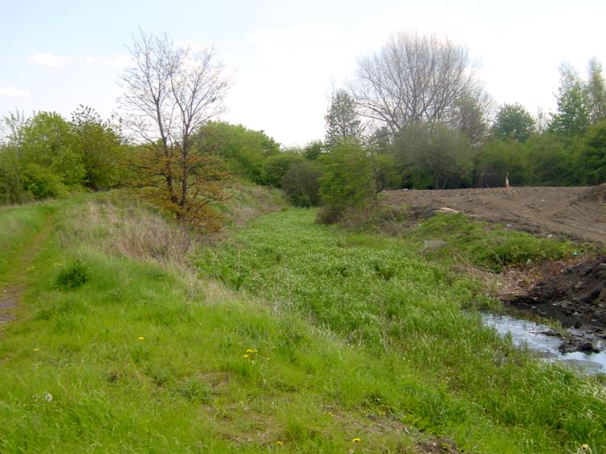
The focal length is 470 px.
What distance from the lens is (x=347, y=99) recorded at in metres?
46.5

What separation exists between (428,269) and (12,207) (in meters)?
19.8

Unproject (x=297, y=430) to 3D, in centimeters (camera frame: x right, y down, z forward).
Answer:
(-5, 167, 388)

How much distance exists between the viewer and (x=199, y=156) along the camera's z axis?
1803cm

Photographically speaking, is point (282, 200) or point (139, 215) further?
point (282, 200)

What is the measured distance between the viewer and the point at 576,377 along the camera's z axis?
20.6 feet

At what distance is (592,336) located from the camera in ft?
29.1

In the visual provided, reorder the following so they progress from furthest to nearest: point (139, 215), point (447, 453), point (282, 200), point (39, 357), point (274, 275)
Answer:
point (282, 200)
point (139, 215)
point (274, 275)
point (39, 357)
point (447, 453)

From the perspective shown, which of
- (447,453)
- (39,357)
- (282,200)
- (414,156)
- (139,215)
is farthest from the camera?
(282,200)

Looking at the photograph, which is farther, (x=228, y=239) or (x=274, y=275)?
(x=228, y=239)

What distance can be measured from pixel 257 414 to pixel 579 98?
132 feet

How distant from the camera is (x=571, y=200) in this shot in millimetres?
19849

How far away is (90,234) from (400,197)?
19294 mm

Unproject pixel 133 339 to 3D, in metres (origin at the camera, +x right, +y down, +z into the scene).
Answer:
(-2.04, 1.36, 5.70)

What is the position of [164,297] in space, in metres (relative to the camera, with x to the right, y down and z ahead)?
(-2.20, 1.11, 7.52)

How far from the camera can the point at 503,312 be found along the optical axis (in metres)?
11.0

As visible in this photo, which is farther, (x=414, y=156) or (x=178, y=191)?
(x=414, y=156)

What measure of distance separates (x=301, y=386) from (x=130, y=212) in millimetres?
14976

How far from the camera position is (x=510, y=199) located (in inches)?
889

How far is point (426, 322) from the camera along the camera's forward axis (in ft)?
28.7

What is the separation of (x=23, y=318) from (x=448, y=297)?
28.6 feet

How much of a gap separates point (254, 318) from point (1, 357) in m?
3.06

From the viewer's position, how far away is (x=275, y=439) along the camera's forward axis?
3.78m
